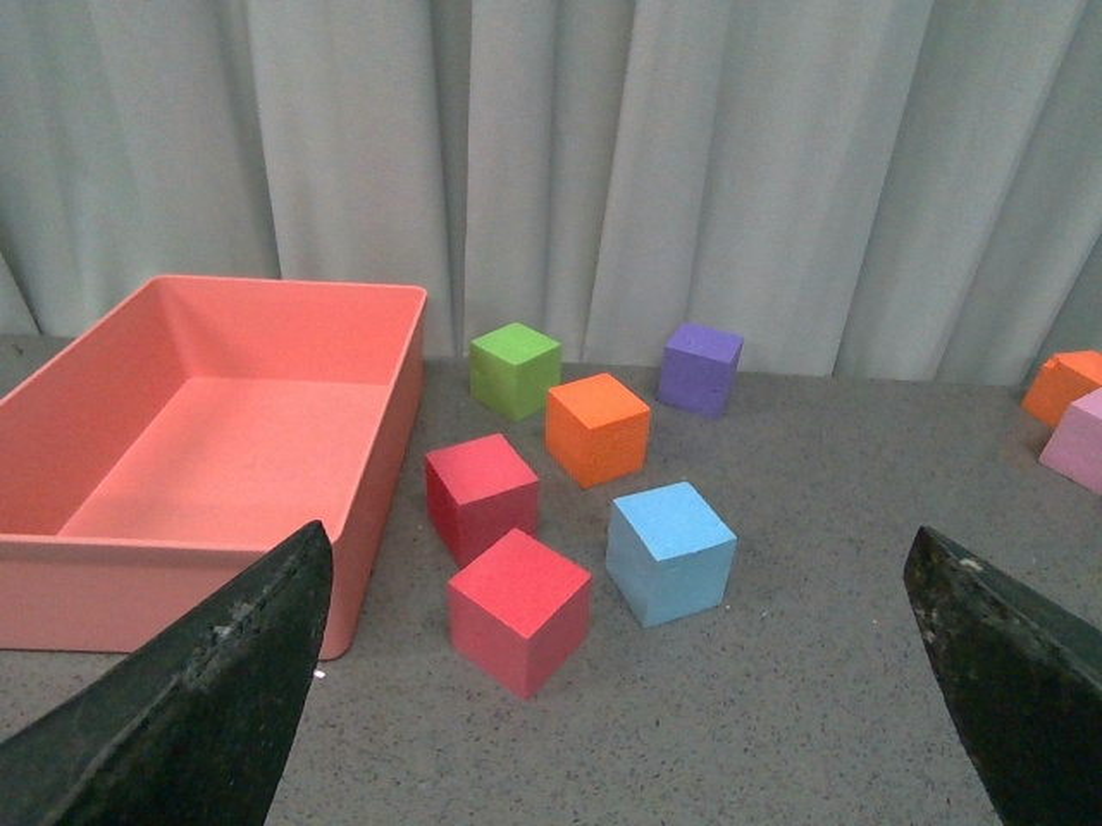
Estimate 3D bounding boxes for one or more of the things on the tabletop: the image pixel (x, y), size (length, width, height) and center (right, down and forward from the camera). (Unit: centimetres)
pink cube: [519, 611], [6.2, 5.9, 5.8], [-1.7, 12.0, 39.5] cm
light blue cube: [668, 553], [6.0, 5.9, 6.0], [7.3, 9.5, 44.2] cm

